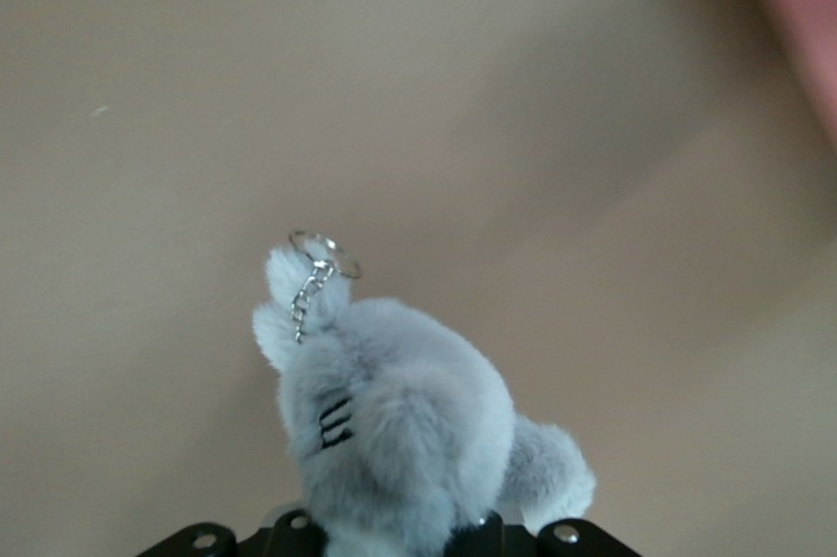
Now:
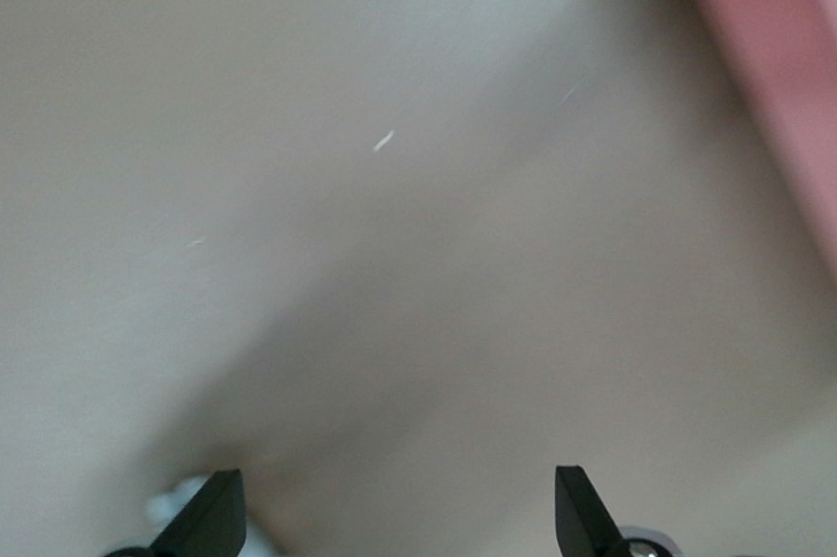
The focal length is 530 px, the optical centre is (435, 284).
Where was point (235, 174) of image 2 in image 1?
[145, 13]
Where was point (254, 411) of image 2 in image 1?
[199, 301]
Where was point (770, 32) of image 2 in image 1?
out of view
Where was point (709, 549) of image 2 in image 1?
[718, 435]
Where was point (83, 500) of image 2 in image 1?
[23, 416]
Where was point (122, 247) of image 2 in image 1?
[26, 110]
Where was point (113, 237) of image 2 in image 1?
[15, 99]
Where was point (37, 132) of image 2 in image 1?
out of view
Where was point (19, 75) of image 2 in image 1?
out of view
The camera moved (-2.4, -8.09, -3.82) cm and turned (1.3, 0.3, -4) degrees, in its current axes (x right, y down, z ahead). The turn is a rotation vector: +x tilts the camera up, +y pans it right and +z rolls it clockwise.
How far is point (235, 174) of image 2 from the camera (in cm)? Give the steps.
Match in image 1: (145, 13)
Lens distortion: small
Corrected for the turn = (145, 13) rotated by (-1.3, -0.3, 4) degrees = (164, 8)
Parallax in y = 8 − 174 = -166 px
Pixels from centre = 8 − 284 = -276 px
Depth = (focal length × move down − pixels from centre × move ahead) / parallax = (530 × (-8.09) − (-276) × (-3.82)) / (-166) = (-4287.7 − 1054.32) / (-166) = -5342.02 / (-166) = 32.2 cm
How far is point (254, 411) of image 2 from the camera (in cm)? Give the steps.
Match in image 1: (199, 301)
Lens distortion: small
Corrected for the turn = (199, 301) rotated by (-1.3, -0.3, 4) degrees = (194, 296)
Parallax in y = 296 − 411 = -115 px
Pixels from centre = 296 − 284 = 12 px
Depth = (focal length × move down − pixels from centre × move ahead) / parallax = (530 × (-8.09) − 12 × (-3.82)) / (-115) = (-4287.7 − (-45.84)) / (-115) = -4241.86 / (-115) = 36.9 cm
